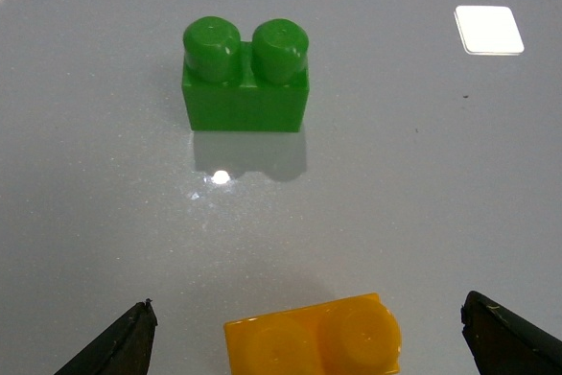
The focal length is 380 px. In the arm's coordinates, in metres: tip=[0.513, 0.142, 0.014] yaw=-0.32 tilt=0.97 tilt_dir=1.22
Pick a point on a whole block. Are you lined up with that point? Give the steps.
Whole block: pixel (314, 349)
Where the gripper would land, going straight down: (282, 319)
Offset right in the picture ≈ 0.012 m
Offset up in the picture ≈ -0.010 m
Picture right, in the arm's axes = (cos(yaw), sin(yaw)) = (cos(-0.32), sin(-0.32)) = (0.949, -0.315)
Picture up, in the arm's axes = (-sin(yaw), cos(yaw)) = (0.315, 0.949)
Move = offset right × picture right + offset up × picture up = 0.012 × (0.949, -0.315) + (-0.010) × (0.315, 0.949) = (0.008, -0.013) m
New position = tip + move = (0.513, 0.142) + (0.008, -0.013) = (0.521, 0.129) m
Distance to move = √(0.008² + (-0.013)²) = 0.015 m
Lined up (within 0.02 m)? 0.015 < 0.02, so yes
